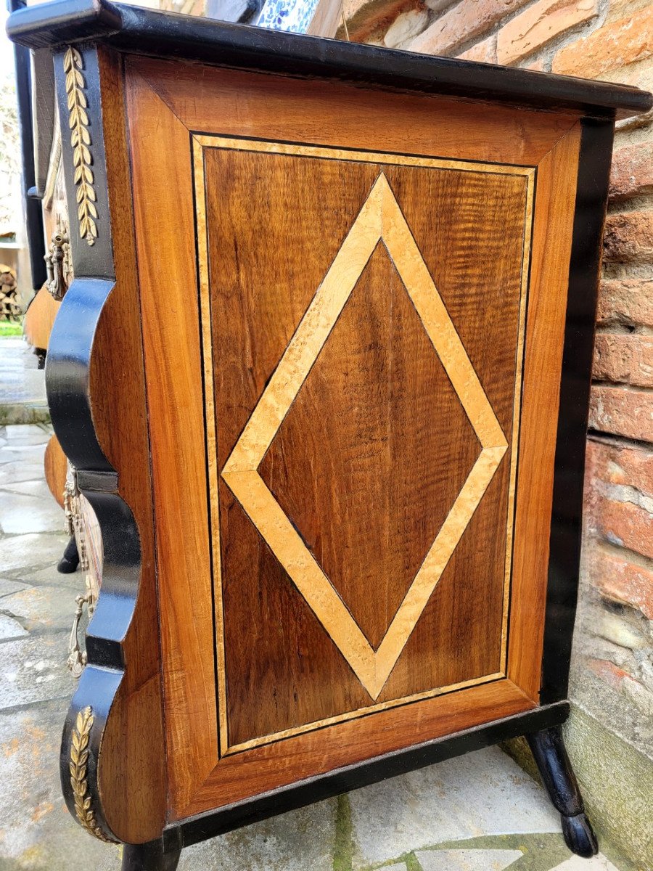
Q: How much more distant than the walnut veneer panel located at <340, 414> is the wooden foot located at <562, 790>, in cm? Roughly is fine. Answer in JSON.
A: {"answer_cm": 18}
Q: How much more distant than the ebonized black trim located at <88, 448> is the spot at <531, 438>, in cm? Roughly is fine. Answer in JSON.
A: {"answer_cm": 20}
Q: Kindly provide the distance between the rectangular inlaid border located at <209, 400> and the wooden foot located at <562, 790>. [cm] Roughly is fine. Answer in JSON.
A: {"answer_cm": 64}
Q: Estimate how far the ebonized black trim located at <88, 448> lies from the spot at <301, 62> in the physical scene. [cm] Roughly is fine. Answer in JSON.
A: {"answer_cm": 36}
